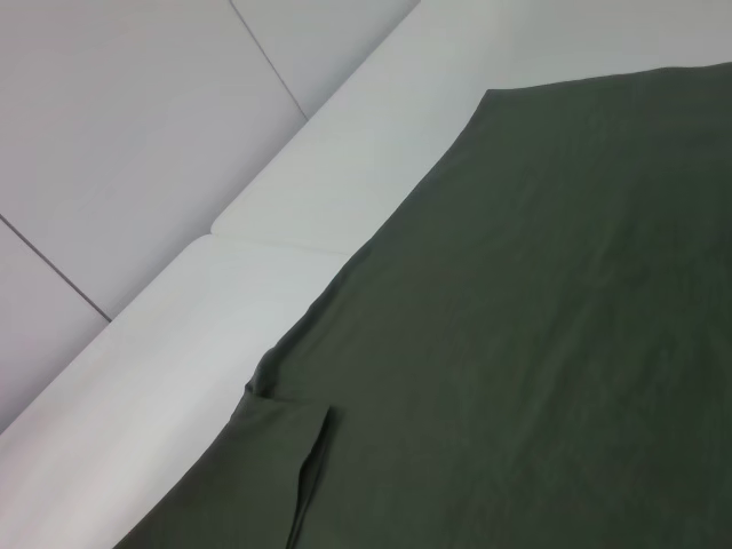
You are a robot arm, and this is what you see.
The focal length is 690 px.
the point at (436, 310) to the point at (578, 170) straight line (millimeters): 167
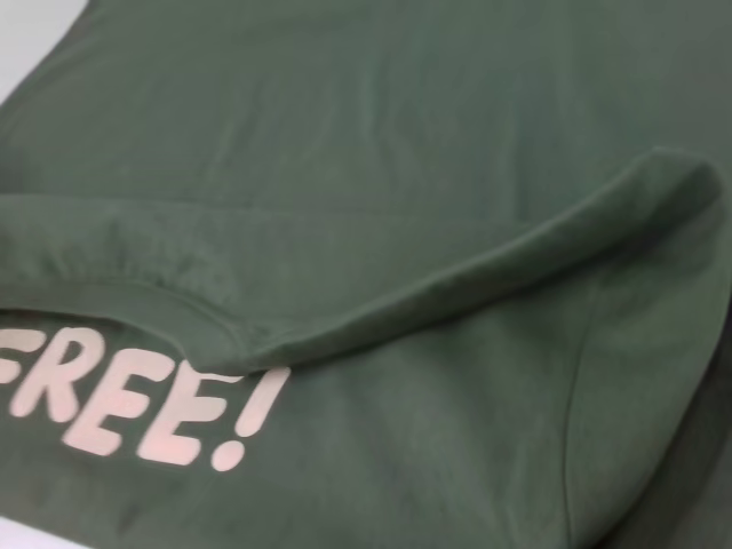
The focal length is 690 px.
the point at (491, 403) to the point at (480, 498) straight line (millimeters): 35
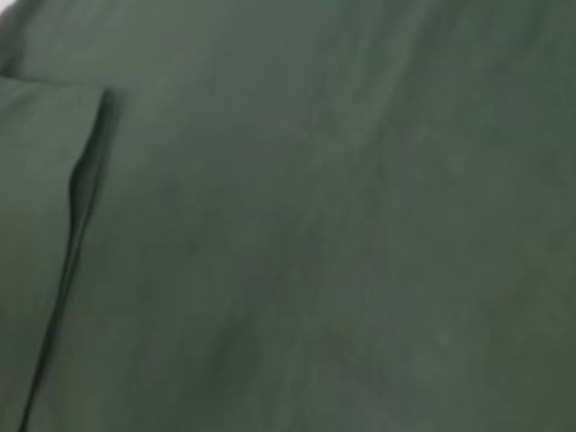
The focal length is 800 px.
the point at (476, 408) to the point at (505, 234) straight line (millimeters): 66
